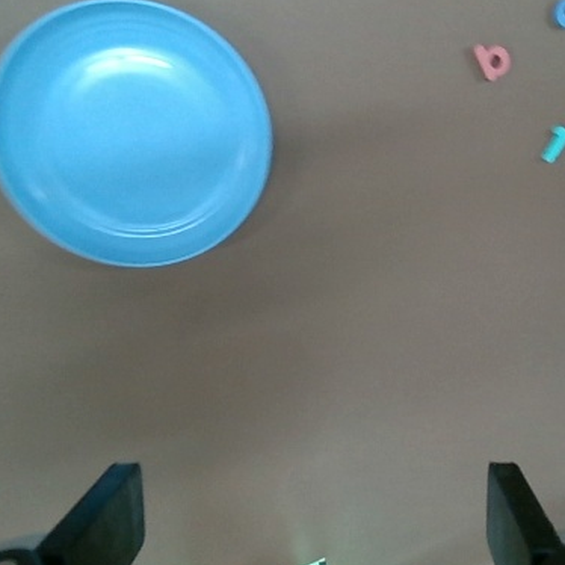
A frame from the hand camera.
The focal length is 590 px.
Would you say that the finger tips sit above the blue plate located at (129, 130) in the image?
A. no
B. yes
A. no
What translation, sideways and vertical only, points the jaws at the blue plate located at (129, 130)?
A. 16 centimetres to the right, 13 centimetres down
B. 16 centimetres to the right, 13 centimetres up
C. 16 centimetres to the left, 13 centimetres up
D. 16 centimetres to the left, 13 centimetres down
C. 16 centimetres to the left, 13 centimetres up
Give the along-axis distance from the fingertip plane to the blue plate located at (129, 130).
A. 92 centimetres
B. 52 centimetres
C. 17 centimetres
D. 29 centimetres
D. 29 centimetres
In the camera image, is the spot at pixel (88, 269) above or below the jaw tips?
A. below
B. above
B. above
